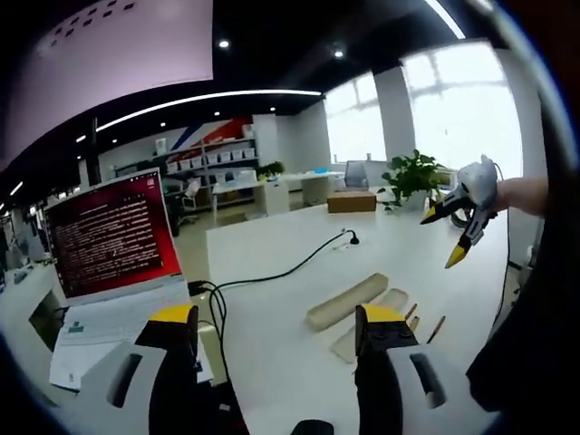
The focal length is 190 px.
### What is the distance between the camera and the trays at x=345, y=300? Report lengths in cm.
About 40.4 centimeters from the camera.

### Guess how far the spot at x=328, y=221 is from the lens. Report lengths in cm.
That's 91.8 centimeters.

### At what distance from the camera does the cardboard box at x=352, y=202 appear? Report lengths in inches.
The depth is 40.9 inches.

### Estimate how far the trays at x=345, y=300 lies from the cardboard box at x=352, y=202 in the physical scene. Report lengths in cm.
73.3 centimeters

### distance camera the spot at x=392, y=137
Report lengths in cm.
It's about 249.1 centimeters away.

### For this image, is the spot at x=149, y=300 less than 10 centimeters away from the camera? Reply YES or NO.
NO.

